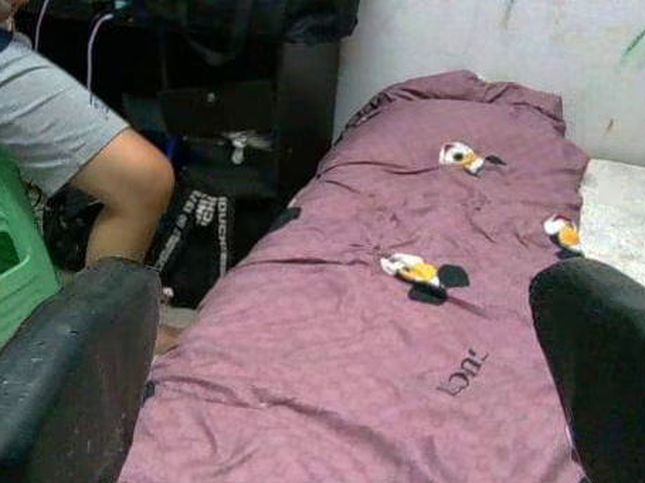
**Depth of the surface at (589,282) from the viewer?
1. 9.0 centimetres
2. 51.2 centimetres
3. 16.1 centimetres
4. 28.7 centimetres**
1

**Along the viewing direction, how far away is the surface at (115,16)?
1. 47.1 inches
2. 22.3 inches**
1

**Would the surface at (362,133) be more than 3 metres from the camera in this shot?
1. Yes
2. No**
2

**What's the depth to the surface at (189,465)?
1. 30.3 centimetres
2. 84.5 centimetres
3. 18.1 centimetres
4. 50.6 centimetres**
4

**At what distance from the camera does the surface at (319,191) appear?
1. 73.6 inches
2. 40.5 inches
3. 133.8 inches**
2

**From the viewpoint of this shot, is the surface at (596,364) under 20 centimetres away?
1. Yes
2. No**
1

